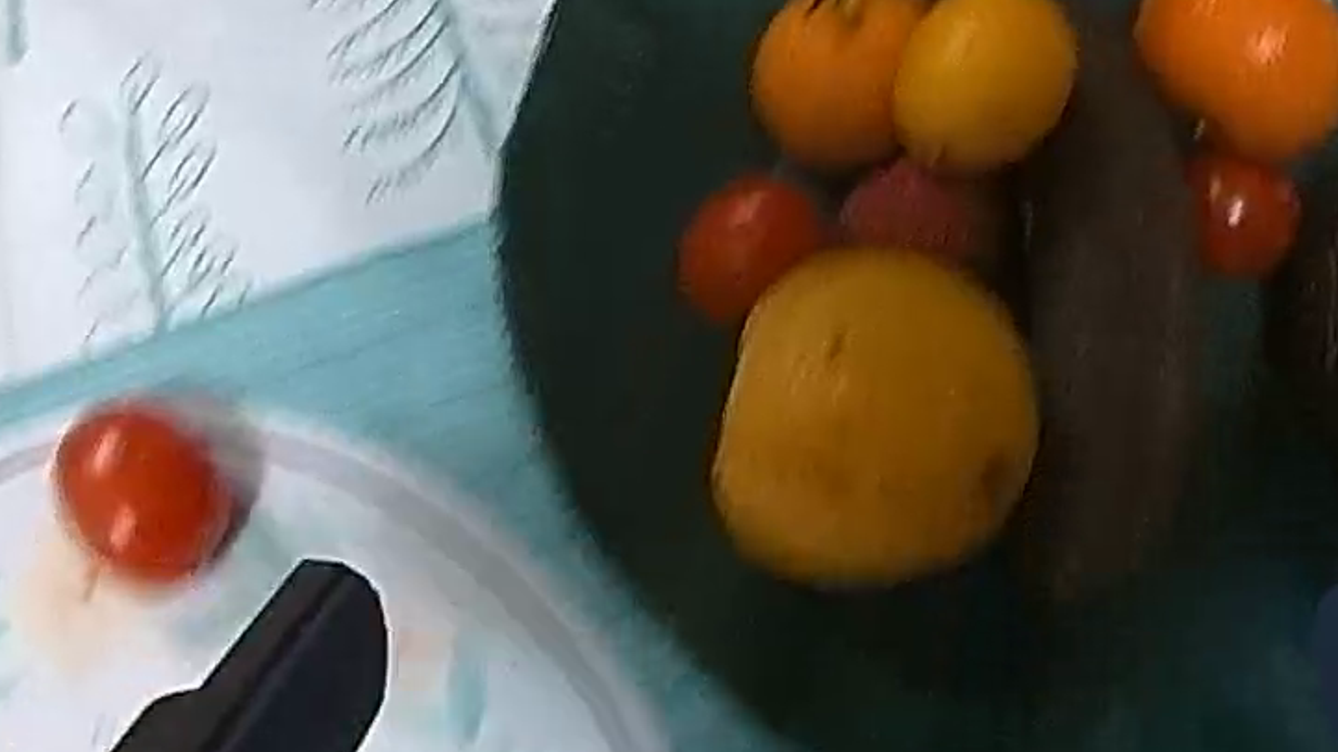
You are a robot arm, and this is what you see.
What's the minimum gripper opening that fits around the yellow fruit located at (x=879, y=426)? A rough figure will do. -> 48 millimeters
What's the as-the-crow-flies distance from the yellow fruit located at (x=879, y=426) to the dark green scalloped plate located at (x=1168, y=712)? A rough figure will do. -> 82 millimeters
